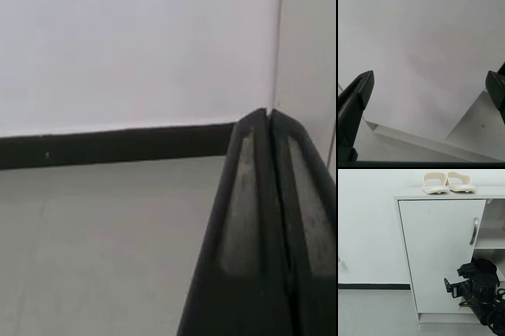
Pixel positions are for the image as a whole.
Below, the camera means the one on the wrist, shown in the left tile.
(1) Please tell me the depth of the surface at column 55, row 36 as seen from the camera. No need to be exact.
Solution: 0.67 m.
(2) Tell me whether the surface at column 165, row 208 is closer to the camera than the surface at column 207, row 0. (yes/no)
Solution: No.
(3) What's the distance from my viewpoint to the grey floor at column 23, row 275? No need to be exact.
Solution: 0.70 m.
